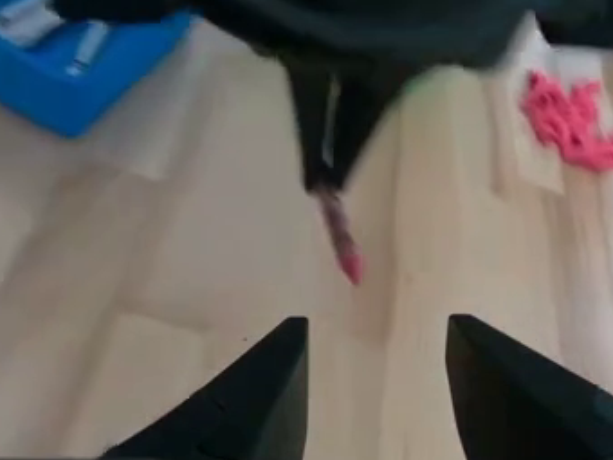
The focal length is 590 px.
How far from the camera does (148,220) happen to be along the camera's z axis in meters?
0.300

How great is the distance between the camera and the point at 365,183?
0.366 m

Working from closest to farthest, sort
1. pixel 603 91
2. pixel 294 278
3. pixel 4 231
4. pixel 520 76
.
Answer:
pixel 4 231 → pixel 294 278 → pixel 520 76 → pixel 603 91

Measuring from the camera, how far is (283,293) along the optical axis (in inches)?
11.90

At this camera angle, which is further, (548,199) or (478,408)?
(548,199)

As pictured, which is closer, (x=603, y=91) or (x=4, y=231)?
(x=4, y=231)

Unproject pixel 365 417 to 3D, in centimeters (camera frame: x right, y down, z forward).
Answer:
(2.8, 8.9, 27.8)

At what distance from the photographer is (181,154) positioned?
0.331m

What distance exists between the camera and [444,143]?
0.413 meters

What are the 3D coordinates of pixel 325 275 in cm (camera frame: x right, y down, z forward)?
(1.1, 2.4, 31.7)

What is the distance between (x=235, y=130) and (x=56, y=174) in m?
0.105

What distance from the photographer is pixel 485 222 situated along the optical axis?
381 mm

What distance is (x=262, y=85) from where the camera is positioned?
0.384m

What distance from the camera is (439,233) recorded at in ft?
1.184

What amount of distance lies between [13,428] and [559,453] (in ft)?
0.735

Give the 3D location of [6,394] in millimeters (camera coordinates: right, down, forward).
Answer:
(-119, 65, 236)

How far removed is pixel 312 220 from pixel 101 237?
0.113 meters

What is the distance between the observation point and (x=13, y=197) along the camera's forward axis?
28.4cm

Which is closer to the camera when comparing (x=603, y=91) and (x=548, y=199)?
(x=548, y=199)

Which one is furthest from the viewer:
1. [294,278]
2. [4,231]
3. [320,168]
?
[294,278]

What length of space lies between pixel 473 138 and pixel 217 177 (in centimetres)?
20.1

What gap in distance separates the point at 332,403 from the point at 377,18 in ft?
0.633

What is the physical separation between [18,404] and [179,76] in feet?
0.697
